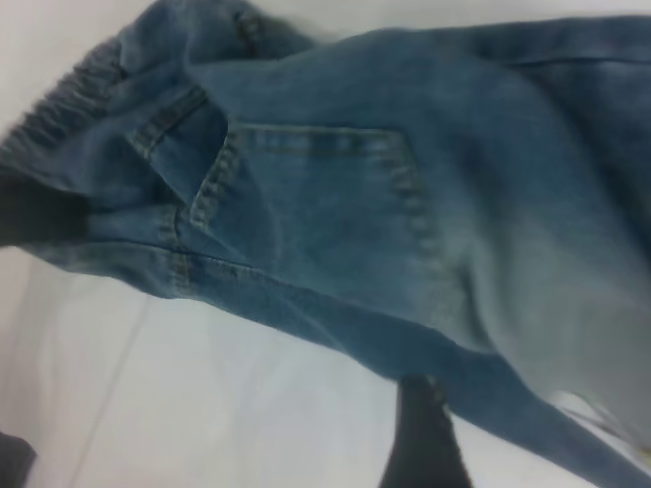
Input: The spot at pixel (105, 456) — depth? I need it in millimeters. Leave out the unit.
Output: 444
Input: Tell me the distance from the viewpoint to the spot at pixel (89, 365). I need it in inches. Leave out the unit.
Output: 17.7
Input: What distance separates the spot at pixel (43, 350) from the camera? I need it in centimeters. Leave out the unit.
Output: 48.1
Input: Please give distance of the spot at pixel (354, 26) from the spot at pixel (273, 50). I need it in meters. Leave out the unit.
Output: 0.049
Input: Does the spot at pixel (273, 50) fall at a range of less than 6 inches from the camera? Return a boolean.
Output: false
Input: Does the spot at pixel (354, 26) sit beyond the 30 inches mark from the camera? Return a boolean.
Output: false
